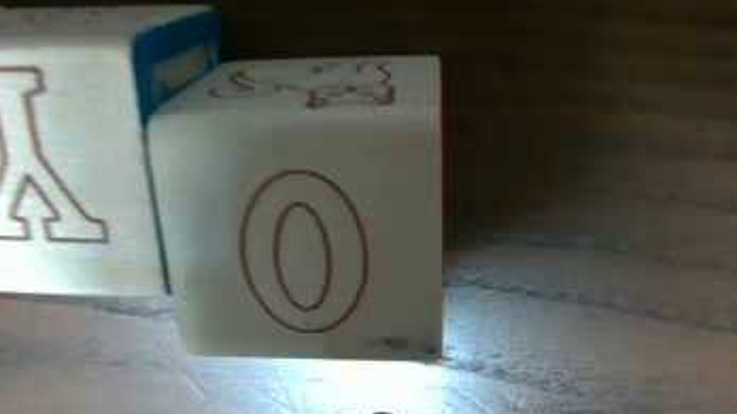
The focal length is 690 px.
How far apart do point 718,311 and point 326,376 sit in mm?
62

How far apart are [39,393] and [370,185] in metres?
0.09

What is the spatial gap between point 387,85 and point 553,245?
0.04 metres

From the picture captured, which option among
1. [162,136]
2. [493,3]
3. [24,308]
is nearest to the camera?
[162,136]

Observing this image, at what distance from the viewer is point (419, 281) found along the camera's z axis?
0.07m

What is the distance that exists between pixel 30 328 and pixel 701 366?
0.363 ft

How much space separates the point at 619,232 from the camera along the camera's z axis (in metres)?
0.10

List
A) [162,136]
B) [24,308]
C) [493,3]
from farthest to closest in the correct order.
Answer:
[24,308], [493,3], [162,136]

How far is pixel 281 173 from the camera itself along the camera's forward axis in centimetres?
6.9

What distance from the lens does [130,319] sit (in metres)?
0.11

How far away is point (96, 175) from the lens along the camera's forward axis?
0.07 meters

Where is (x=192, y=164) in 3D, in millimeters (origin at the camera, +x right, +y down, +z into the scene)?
(-18, -4, 70)

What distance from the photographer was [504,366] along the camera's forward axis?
0.11m

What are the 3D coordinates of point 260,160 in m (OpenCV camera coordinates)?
(-0.011, -0.005, 0.069)

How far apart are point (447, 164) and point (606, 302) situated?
0.03 m

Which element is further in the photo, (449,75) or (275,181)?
(449,75)

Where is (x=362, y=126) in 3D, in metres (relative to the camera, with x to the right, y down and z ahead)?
(-0.001, -0.008, 0.067)

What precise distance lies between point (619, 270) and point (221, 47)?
6.6 cm

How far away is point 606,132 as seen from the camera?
0.10m

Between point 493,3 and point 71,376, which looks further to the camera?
point 71,376

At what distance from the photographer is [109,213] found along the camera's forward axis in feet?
0.24

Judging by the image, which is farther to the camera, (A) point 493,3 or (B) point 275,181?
(A) point 493,3

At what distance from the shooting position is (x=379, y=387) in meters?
0.12
